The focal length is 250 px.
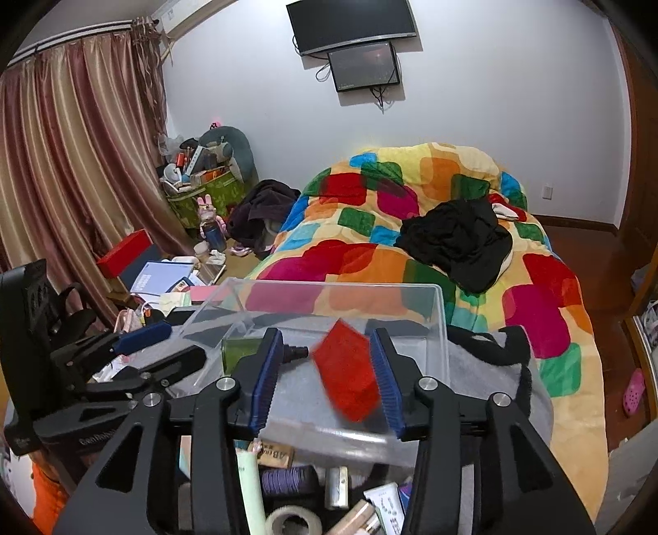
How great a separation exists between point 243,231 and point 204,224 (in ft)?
0.90

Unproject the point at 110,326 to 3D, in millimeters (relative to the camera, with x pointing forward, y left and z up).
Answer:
(1346, 1567, -389)

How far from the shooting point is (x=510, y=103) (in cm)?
98.4

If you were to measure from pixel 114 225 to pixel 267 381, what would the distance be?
194.9 centimetres

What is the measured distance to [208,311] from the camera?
278 millimetres

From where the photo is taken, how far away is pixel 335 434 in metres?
0.14

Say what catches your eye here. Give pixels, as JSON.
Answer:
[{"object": "tape roll", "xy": [294, 521]}]

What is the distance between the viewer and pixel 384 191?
76.3cm

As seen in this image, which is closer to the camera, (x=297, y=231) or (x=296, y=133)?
(x=297, y=231)

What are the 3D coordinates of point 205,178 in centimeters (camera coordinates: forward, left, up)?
(155.4, 82.5, 66.1)

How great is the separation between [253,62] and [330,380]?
198.1cm

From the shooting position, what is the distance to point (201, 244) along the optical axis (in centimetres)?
109.3

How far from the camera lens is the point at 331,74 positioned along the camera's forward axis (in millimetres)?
1258

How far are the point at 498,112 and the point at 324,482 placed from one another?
1844 mm

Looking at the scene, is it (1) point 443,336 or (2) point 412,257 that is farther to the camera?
(2) point 412,257

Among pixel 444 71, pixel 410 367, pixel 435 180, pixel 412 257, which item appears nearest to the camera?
pixel 410 367

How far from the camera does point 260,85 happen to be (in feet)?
4.60

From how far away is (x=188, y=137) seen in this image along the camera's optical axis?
1.79 metres
